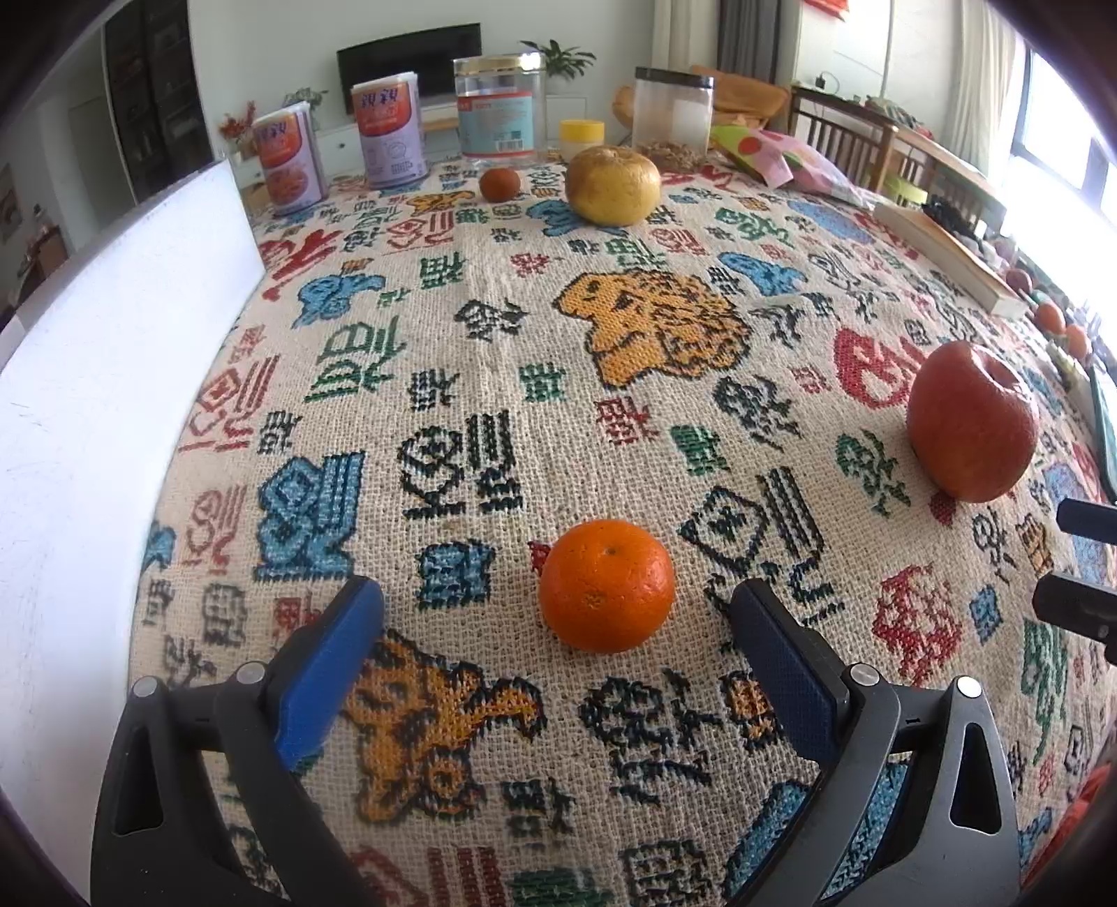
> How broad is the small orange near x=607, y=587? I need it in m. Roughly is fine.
0.03
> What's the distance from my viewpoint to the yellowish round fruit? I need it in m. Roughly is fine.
0.23
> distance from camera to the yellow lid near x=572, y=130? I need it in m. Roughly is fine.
0.34
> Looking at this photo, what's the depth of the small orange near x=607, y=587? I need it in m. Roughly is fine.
0.09
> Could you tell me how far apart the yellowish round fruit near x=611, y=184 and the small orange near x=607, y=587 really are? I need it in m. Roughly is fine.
0.24
